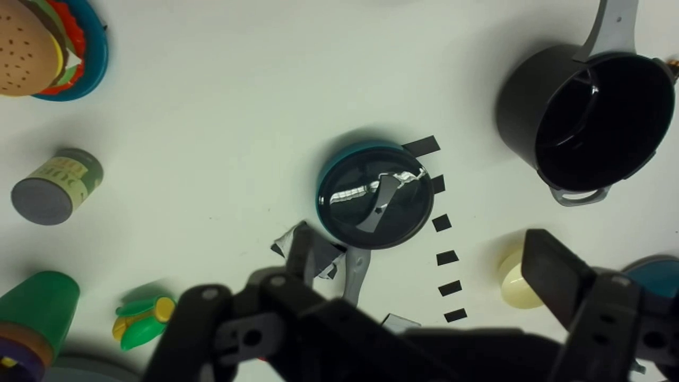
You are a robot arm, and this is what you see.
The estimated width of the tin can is 1.8 inches.
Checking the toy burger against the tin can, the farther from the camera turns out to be the tin can.
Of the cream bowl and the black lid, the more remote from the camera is the cream bowl.
